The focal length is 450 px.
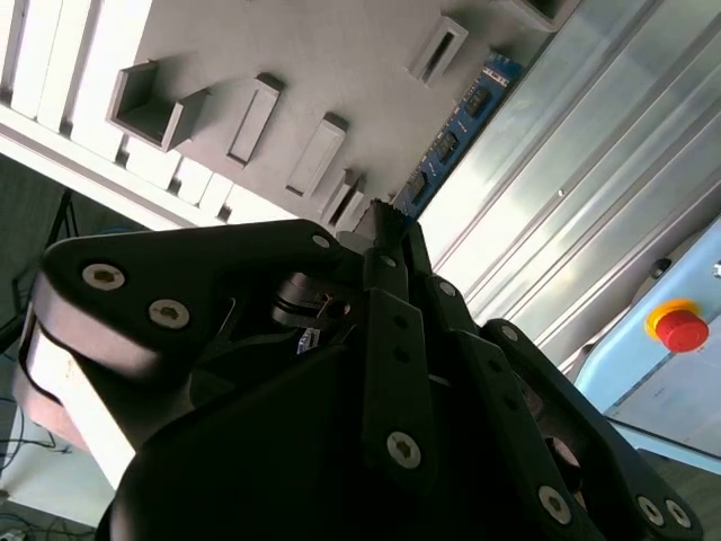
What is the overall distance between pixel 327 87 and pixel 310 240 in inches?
7.57

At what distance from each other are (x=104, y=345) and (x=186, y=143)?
260mm

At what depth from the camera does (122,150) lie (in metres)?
0.313

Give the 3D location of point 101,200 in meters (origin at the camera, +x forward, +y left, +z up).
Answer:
(0.330, 0.191, 0.050)

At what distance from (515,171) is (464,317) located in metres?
0.215

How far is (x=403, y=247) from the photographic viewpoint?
14.9cm

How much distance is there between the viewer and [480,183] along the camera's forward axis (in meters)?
0.311

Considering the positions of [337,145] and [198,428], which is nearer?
[198,428]

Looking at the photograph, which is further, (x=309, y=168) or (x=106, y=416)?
(x=309, y=168)

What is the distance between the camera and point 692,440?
39.6 centimetres

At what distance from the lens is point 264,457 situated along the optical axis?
2.48 inches

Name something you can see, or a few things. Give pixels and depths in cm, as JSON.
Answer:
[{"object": "memory stick", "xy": [462, 118], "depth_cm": 15.0}]

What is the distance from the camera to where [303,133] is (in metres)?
0.292

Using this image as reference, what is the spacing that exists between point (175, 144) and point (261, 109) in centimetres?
5.7

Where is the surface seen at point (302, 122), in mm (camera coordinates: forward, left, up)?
(289, 37, 94)

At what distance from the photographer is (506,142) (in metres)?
0.296

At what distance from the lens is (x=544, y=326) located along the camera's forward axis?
1.221ft
